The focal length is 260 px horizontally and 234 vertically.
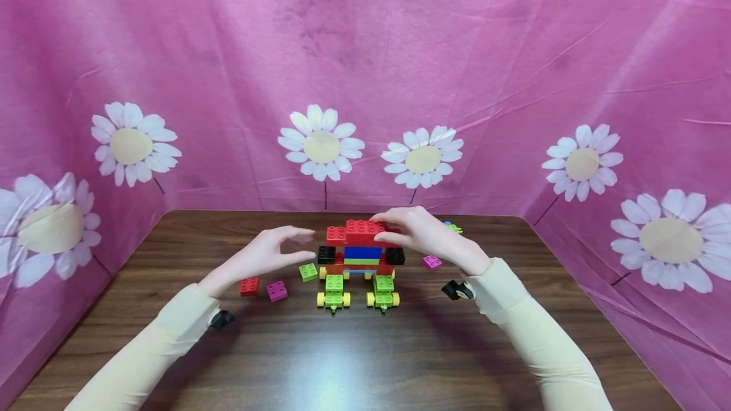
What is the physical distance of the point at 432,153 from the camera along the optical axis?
22.93 inches

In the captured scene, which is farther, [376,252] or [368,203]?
[368,203]

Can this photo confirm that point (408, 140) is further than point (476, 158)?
No

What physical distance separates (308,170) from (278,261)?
10.78 inches

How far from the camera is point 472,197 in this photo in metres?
0.717

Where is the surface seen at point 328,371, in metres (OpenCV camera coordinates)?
(-0.051, 0.293, 0.420)

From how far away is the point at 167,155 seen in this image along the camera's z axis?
22.64 inches

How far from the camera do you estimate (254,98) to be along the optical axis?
0.481 meters

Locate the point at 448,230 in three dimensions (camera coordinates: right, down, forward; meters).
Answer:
(0.127, 0.040, 0.374)

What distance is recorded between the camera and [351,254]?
465 millimetres

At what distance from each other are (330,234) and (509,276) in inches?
10.46

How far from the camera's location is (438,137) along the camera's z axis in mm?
553

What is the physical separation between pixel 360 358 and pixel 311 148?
448 mm

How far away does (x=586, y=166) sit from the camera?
0.584 meters

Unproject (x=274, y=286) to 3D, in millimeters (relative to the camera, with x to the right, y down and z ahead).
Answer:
(-164, 173, 507)

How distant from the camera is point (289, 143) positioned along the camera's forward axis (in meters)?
0.550

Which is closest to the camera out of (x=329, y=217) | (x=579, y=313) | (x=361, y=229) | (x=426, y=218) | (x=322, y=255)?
(x=426, y=218)

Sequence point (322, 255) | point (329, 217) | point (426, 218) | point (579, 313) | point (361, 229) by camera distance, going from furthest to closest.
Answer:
point (329, 217), point (579, 313), point (322, 255), point (361, 229), point (426, 218)

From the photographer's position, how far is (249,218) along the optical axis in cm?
71.3

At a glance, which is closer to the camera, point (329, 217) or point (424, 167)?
point (424, 167)

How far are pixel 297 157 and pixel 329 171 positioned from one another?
0.264 feet

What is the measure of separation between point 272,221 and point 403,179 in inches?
14.77

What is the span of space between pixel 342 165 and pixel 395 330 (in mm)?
390
